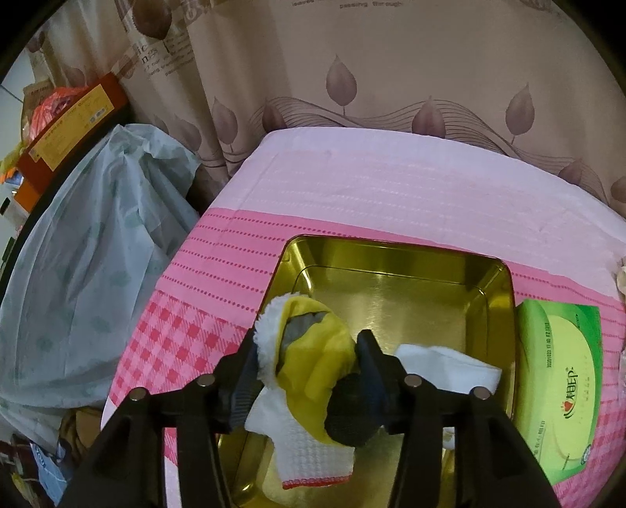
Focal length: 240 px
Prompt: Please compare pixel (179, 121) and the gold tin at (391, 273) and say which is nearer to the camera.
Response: the gold tin at (391, 273)

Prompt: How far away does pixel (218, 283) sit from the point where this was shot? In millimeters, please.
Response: about 237 mm

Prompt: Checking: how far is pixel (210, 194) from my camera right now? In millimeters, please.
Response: about 690 mm

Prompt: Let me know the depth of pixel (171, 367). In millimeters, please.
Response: about 196 mm

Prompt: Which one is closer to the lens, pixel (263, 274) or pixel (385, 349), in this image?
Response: pixel (385, 349)

